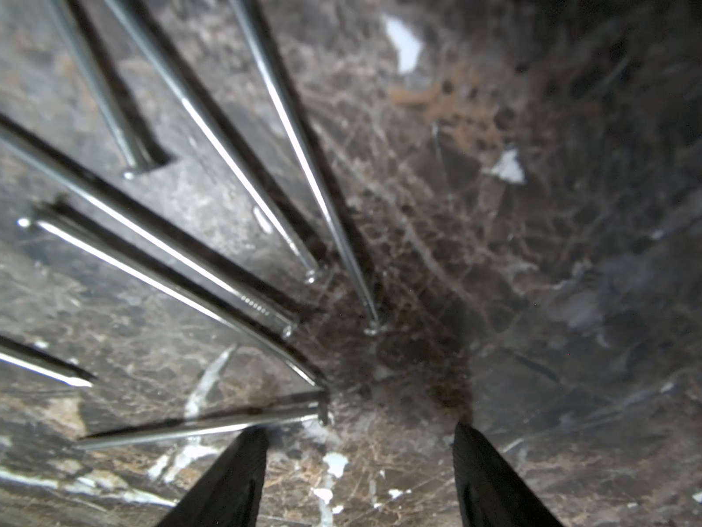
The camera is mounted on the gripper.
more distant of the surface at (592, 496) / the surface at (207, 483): the surface at (592, 496)
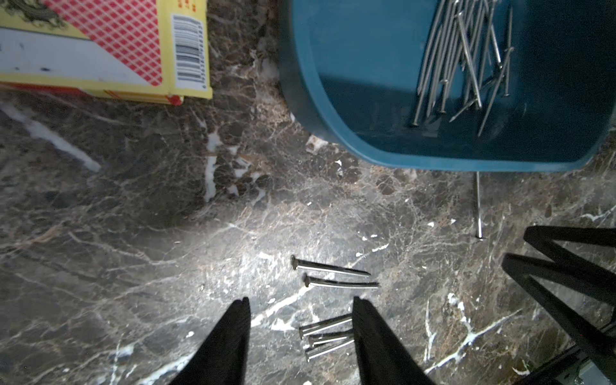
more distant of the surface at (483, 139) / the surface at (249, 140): the surface at (483, 139)
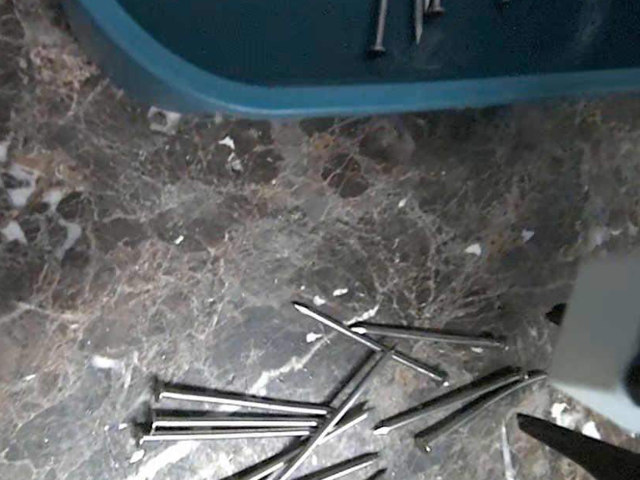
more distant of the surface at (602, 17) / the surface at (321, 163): the surface at (602, 17)
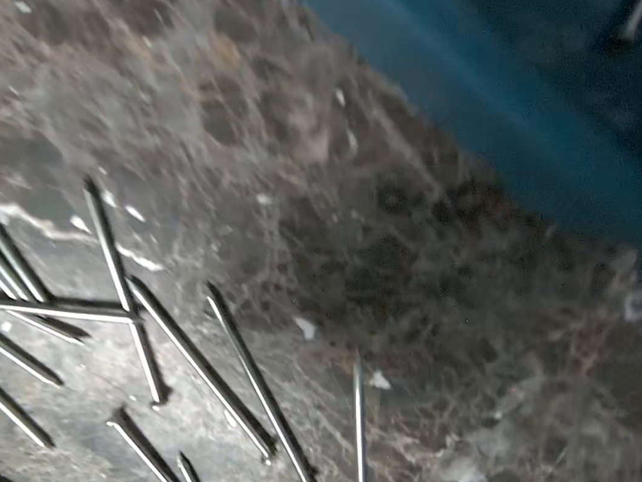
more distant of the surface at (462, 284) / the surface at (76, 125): the surface at (462, 284)
